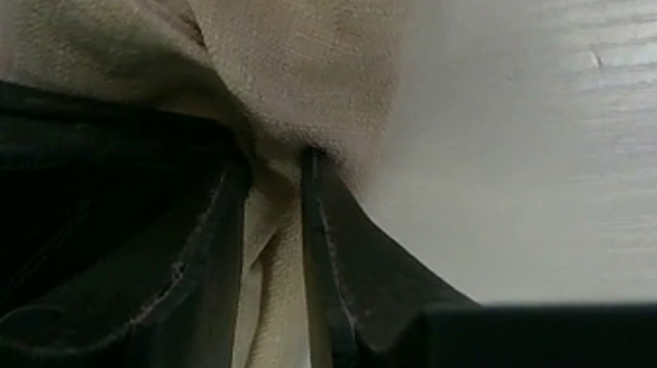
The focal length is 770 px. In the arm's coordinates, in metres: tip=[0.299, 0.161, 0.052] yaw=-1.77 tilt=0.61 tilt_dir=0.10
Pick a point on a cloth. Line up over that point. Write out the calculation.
Cloth: pixel (241, 10)
Where the gripper would land: (279, 160)
Error right in the image ~ -0.004 m
Error up in the image ~ 0.032 m
Image right, in the arm's axes = (cos(yaw), sin(yaw)) = (cos(-1.77), sin(-1.77)) = (-0.198, -0.980)
Image up, in the arm's axes = (-sin(yaw), cos(yaw)) = (0.980, -0.198)
Move = error right * image right + error up * image up = -0.004 * (-0.198, -0.980) + 0.032 * (0.980, -0.198) = (0.032, -0.002) m
Target = tip + move = (0.299, 0.161) + (0.032, -0.002) = (0.331, 0.159) m
Length of the move = sqrt(0.032**2 + (-0.002)**2) = 0.032 m
Already lined up (within 0.02 m)? 0.032 >= 0.02, so no
